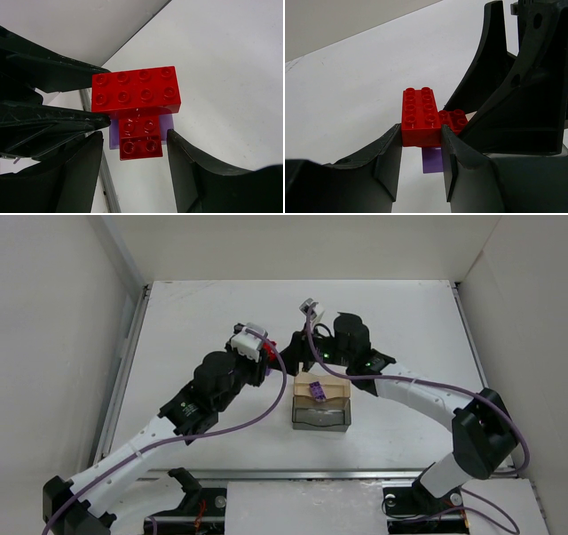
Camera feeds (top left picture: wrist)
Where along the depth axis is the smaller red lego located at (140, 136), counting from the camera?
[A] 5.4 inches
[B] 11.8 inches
A
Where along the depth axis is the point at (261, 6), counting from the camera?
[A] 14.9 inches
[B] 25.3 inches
A
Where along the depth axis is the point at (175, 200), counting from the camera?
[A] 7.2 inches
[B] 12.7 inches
B
